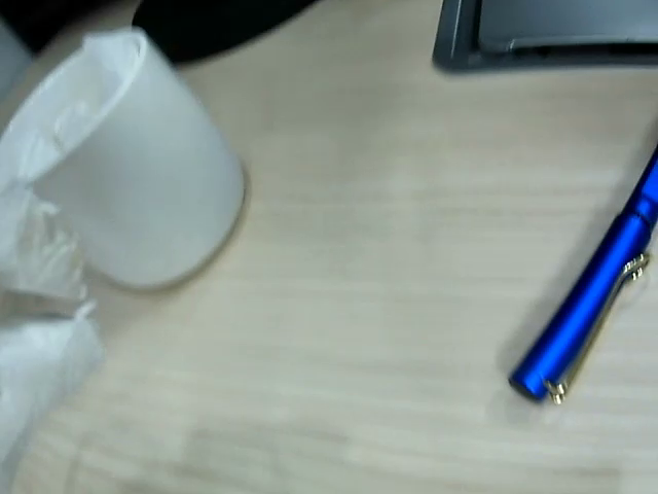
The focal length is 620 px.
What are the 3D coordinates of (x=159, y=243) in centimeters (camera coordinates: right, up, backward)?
(-7.2, 0.6, -21.3)

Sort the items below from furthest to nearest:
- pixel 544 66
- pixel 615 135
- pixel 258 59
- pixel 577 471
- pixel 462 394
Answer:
pixel 258 59, pixel 544 66, pixel 615 135, pixel 462 394, pixel 577 471

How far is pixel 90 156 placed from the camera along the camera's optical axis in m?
0.174

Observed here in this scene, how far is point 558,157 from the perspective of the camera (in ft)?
0.665

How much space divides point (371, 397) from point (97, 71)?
0.573ft

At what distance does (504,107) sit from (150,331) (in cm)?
16.6

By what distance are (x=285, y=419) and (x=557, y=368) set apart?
0.285ft

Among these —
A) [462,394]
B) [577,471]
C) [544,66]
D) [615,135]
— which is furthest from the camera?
[544,66]

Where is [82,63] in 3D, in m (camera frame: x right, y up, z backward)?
(-0.120, 0.086, -0.228)

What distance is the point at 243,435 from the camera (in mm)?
193

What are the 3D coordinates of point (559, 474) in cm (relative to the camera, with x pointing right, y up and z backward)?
(5.5, -5.8, -14.7)

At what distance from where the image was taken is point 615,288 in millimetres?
166

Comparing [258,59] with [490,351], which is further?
[258,59]

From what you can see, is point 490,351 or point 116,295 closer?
point 490,351

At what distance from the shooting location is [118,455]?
20.8 cm

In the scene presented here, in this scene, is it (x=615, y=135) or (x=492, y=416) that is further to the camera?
(x=615, y=135)

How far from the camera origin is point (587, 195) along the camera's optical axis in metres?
0.190

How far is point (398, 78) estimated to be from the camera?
0.852ft

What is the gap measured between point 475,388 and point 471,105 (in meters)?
0.117

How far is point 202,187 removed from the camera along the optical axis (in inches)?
8.44

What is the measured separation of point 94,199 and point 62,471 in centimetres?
12.2

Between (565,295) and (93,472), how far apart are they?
0.187m

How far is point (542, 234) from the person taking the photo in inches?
7.46
